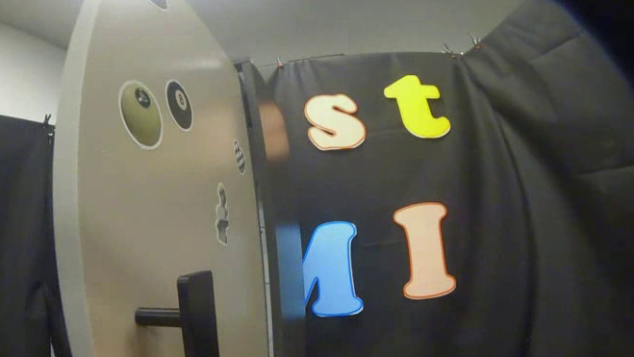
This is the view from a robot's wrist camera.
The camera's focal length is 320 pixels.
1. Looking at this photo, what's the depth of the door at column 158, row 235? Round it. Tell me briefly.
Estimated at 5 inches.
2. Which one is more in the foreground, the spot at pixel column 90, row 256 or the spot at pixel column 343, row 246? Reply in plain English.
The spot at pixel column 90, row 256, by the look of it.
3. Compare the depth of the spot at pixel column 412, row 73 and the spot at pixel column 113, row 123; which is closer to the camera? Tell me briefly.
The spot at pixel column 113, row 123, I think.
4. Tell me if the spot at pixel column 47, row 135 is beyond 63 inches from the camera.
No
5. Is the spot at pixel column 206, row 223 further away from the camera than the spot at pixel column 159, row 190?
Yes
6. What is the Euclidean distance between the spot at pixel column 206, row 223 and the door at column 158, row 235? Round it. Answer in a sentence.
The distance is about 3 inches.
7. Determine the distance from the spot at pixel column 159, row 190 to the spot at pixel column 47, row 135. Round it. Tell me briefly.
About 43 inches.
